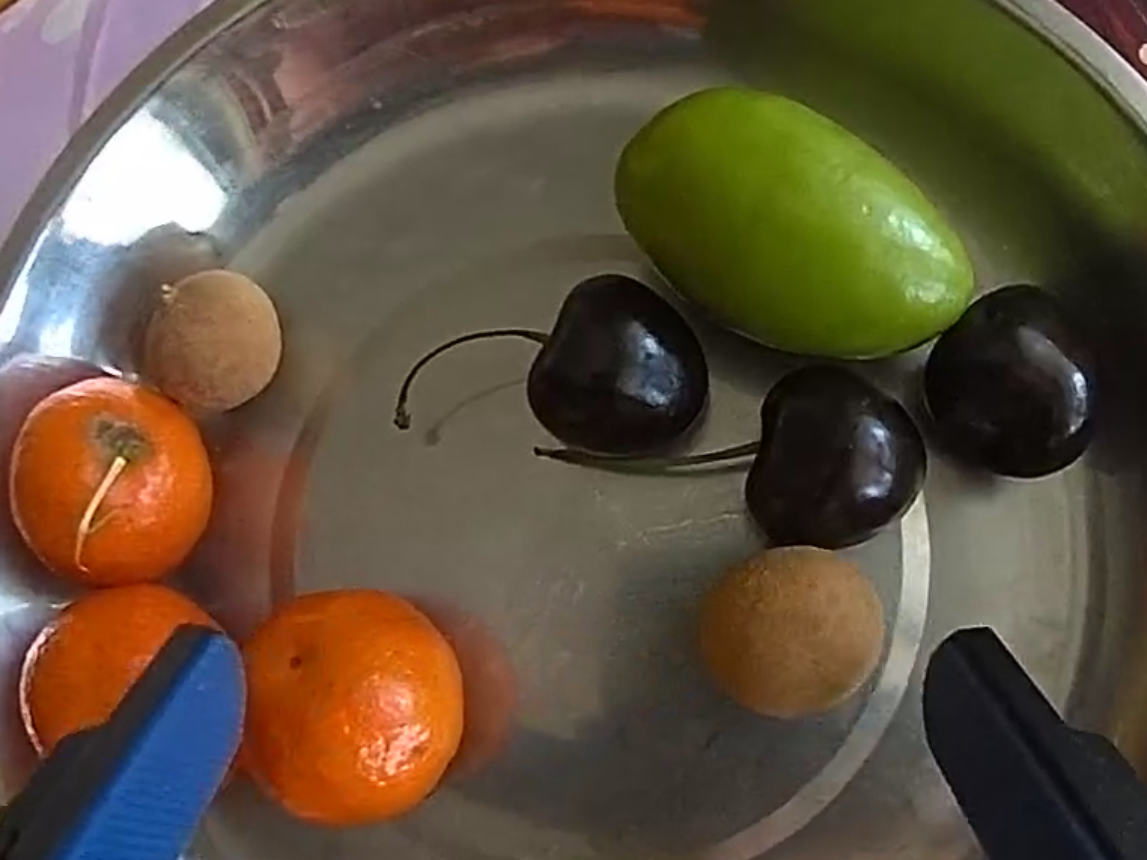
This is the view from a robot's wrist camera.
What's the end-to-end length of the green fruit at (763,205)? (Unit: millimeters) 53 mm
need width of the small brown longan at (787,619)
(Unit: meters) 0.026 m
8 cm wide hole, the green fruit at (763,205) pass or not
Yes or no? yes
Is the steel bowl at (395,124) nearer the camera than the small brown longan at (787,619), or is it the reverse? the small brown longan
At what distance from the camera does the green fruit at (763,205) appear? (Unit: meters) 0.127 m
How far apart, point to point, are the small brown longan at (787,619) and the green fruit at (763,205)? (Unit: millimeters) 58 mm
